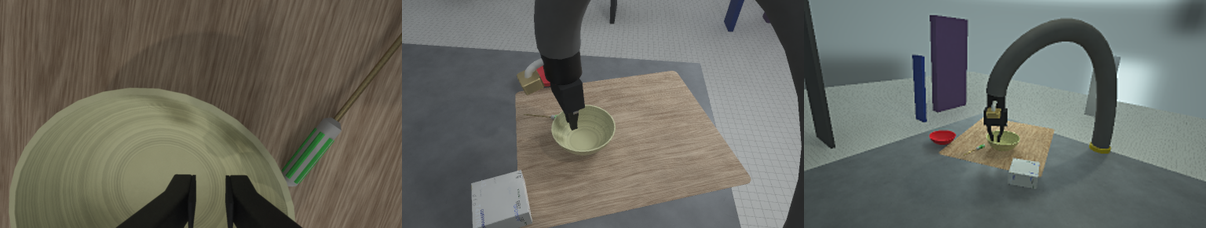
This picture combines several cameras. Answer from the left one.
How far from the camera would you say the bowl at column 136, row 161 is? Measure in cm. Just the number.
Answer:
17.7
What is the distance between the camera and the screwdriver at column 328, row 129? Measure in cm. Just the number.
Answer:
15.5
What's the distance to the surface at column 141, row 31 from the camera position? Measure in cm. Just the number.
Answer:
16.3
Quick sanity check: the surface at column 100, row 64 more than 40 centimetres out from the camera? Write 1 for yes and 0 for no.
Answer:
0
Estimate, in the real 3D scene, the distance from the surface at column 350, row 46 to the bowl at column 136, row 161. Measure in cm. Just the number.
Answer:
14.6
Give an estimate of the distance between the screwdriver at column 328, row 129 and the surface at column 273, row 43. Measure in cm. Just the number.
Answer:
5.9
